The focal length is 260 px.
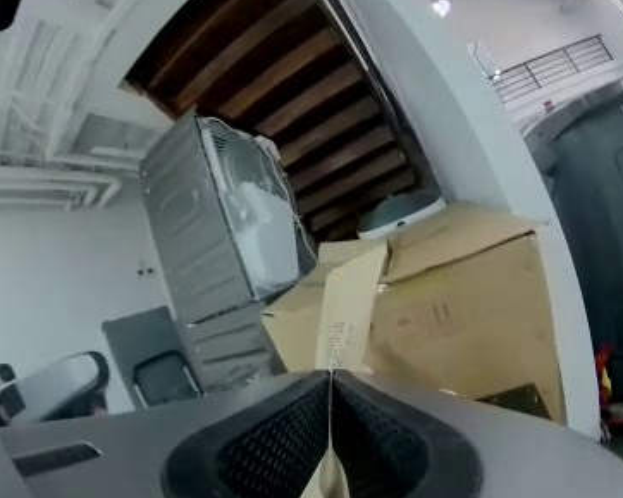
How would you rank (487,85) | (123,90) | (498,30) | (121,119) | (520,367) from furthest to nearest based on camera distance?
(498,30)
(121,119)
(123,90)
(487,85)
(520,367)

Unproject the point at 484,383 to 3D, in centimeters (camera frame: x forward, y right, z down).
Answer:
(34.9, 28.0, 22.7)

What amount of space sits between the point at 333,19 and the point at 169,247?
1.46 metres

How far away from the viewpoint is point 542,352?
0.989ft

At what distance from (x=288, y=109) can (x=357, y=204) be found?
1.07 metres

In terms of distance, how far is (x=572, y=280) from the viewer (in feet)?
1.34

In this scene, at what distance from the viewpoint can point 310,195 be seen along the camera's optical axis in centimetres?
235.8

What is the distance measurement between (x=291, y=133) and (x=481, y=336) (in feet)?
6.05

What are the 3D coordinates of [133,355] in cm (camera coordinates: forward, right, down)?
(179.8, -140.7, 83.4)

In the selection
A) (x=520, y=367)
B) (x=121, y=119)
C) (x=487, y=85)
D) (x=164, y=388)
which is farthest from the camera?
(x=164, y=388)

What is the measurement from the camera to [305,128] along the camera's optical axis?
1.83 meters

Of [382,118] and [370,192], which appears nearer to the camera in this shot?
[382,118]

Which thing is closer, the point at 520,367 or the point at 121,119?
the point at 520,367

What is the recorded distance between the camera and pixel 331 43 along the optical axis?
1275 millimetres

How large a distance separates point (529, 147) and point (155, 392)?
8.770 ft

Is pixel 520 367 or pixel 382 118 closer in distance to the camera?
pixel 520 367

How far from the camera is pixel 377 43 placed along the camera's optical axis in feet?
4.05

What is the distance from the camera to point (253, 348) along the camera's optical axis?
90.4cm

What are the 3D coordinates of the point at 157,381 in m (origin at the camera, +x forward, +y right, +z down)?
(1.848, -1.249, 1.057)

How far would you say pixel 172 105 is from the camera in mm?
1554

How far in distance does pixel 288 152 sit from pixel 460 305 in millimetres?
1884

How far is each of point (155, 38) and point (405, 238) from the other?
1.85 metres

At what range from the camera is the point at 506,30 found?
342.2cm
